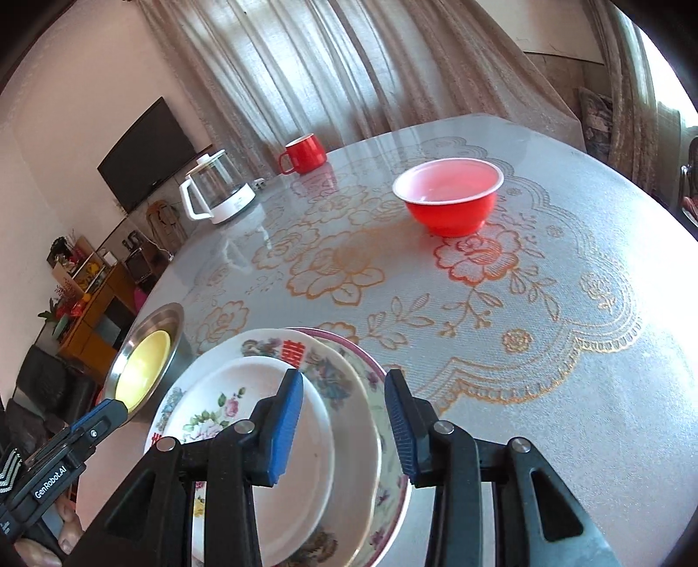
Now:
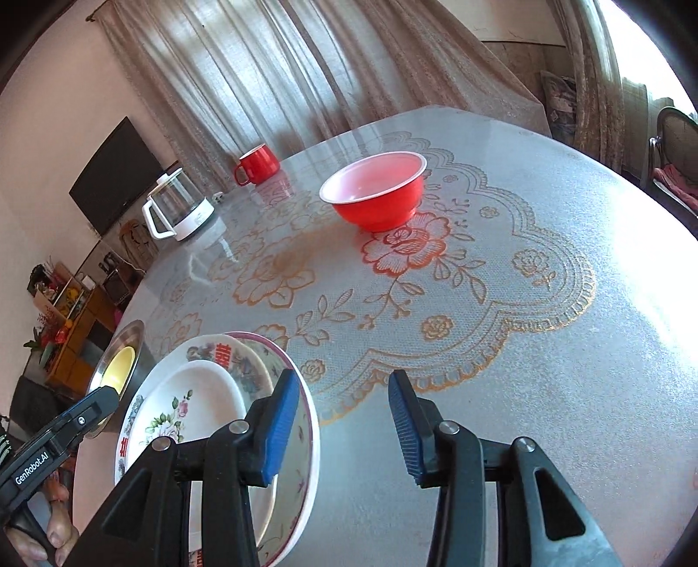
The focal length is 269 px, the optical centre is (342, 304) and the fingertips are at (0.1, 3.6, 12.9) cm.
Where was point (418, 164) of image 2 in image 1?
[495, 174]
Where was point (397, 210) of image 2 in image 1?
[472, 218]
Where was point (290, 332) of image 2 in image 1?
[361, 332]
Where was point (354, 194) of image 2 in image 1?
[425, 195]
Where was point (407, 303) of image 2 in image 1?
[486, 314]
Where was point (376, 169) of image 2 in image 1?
[450, 174]
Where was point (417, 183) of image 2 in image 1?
[493, 194]
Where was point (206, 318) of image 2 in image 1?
[253, 307]
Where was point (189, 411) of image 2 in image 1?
[240, 411]
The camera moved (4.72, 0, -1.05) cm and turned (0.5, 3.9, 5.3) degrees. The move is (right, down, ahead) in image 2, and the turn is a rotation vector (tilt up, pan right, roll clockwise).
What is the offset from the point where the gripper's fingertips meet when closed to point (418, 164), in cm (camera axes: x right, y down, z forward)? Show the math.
Same point in image 1: (495, 174)
Lens distortion: too large to triangulate
Estimated depth ≈ 23.7 cm
Right of the camera ≈ 7.6 cm
Down from the camera ≈ -14.1 cm
From the fingertips = (right, down, depth) - fingertips = (7.6, -14.1, 23.7) - (0.1, 3.6, 12.9) = (7.5, -17.7, 10.8) cm
Between the fingers? no
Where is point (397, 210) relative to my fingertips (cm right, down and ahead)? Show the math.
Same point in image 1: (472, 218)
Lens distortion: too large to triangulate
Estimated depth ≈ 23.5 cm
Right of the camera ≈ 5.0 cm
Down from the camera ≈ -8.7 cm
From the fingertips = (right, down, depth) - fingertips = (5.0, -8.7, 23.5) - (0.1, 3.6, 12.9) = (4.9, -12.3, 10.6) cm
Between the fingers? no
